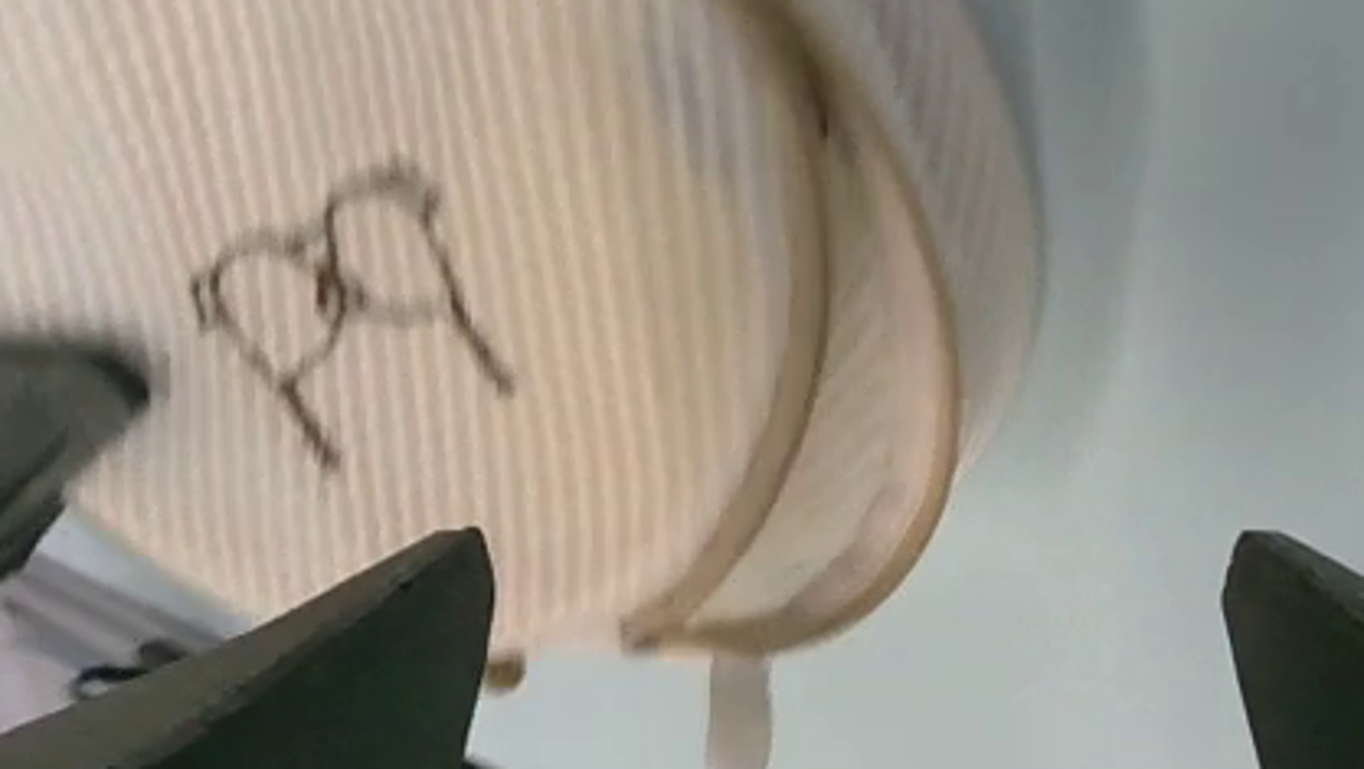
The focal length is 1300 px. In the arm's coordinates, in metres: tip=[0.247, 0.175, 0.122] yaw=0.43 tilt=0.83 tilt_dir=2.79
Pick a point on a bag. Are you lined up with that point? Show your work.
Bag: pixel (325, 31)
Where the gripper would land, going straight down: (1236, 325)
Error right in the image ≈ -0.093 m
Error up in the image ≈ 0.054 m
Image right, in the arm's axes = (cos(yaw), sin(yaw)) = (cos(0.43), sin(0.43)) = (0.909, 0.417)
Image up, in the arm's axes = (-sin(yaw), cos(yaw)) = (-0.417, 0.909)
Move = error right · image right + error up · image up = -0.093 · (0.909, 0.417) + 0.054 · (-0.417, 0.909) = (-0.107, 0.010) m
Target = tip + move = (0.247, 0.175) + (-0.107, 0.010) = (0.140, 0.185) m
Distance to move = √((-0.107)² + 0.010²) = 0.107 m
Lined up (within 0.02 m)? 0.107 ≥ 0.02, so no
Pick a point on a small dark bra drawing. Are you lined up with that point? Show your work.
Small dark bra drawing: pixel (400, 188)
Where the gripper would land, going straight down: (1236, 325)
Error right in the image ≈ -0.086 m
Error up in the image ≈ 0.032 m
Image right, in the arm's axes = (cos(yaw), sin(yaw)) = (cos(0.43), sin(0.43)) = (0.909, 0.417)
Image up, in the arm's axes = (-sin(yaw), cos(yaw)) = (-0.417, 0.909)
Move = error right · image right + error up · image up = -0.086 · (0.909, 0.417) + 0.032 · (-0.417, 0.909) = (-0.092, -0.007) m
Target = tip + move = (0.247, 0.175) + (-0.092, -0.007) = (0.155, 0.168) m
Distance to move = √((-0.092)² + (-0.007)²) = 0.092 m
Lined up (within 0.02 m)? 0.092 ≥ 0.02, so no
